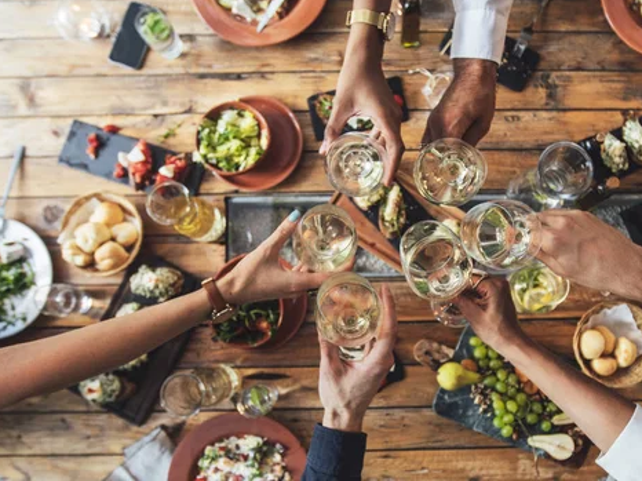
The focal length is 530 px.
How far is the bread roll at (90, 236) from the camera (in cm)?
218.8
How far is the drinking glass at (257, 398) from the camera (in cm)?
212.1
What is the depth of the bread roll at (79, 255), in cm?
218.2
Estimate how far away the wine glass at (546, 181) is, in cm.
213.5
